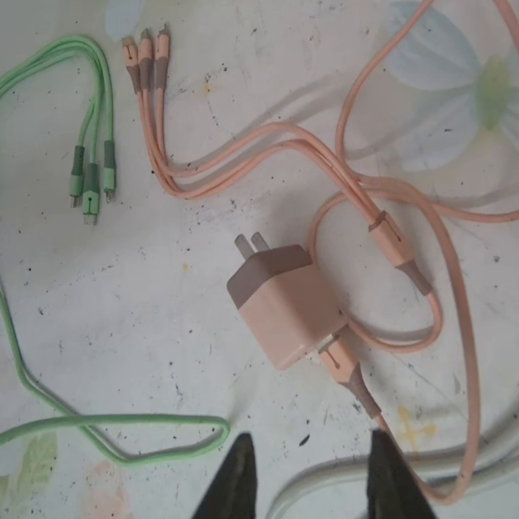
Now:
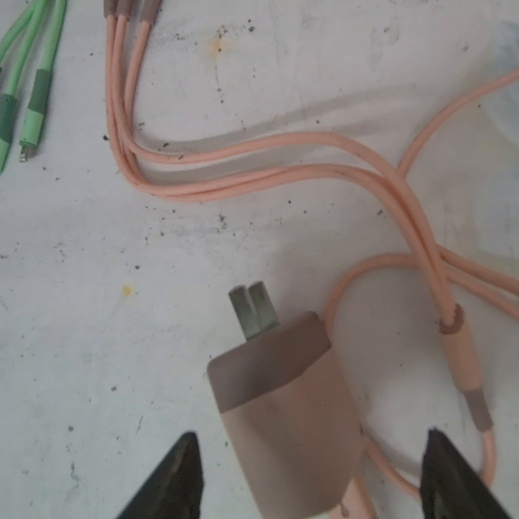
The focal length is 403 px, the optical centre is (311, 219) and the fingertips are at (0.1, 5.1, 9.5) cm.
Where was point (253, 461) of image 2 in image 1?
[261, 333]
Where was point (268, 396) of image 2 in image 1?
[260, 289]
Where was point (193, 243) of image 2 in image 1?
[218, 223]
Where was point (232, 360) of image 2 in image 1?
[239, 275]
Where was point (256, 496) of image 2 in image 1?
[267, 354]
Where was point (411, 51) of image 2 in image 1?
[331, 47]
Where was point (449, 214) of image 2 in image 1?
[378, 152]
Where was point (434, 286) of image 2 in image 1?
[357, 200]
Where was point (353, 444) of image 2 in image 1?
[332, 317]
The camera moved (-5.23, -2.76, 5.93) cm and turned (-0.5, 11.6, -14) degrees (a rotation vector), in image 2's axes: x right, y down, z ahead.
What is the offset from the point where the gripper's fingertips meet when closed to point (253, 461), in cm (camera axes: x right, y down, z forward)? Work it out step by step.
Match in image 1: (261, 333)
Lens distortion: small
Corrected for the turn = (261, 333) rotated by (0.5, -11.6, 14) degrees = (148, 309)
Parallax in y = 309 - 461 = -152 px
Pixels from centre = 309 - 219 = 90 px
Depth = (focal length * move down - pixels from centre * move ahead) / parallax = (403 * (-2.76) - 90 * 5.93) / (-152) = (-1112.28 - 533.7) / (-152) = -1645.98 / (-152) = 10.8 cm
Right of the camera: about -1.6 cm
Down from the camera: about 6.0 cm
From the fingertips = (right, down, depth) - fingertips = (-1.6, 6.0, 10.8) - (0.1, 5.1, 9.5) = (-1.7, 0.9, 1.3) cm
Is that point where the fingertips would close? maybe
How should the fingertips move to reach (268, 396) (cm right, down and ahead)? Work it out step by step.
Match in image 1: (260, 289)
Lens distortion: small
Corrected for the turn = (260, 289) rotated by (0.5, -11.6, 14) degrees = (158, 264)
Parallax in y = 264 - 396 = -132 px
Pixels from centre = 264 - 219 = 45 px
Depth = (focal length * move down - pixels from centre * move ahead) / parallax = (403 * (-2.76) - 45 * 5.93) / (-132) = (-1112.28 - 266.85) / (-132) = -1379.13 / (-132) = 10.4 cm
Right of the camera: about -1.1 cm
Down from the camera: about 4.3 cm
From the fingertips = (right, down, depth) - fingertips = (-1.1, 4.3, 10.4) - (0.1, 5.1, 9.5) = (-1.2, -0.8, 0.9) cm
Is that point where the fingertips would close? maybe
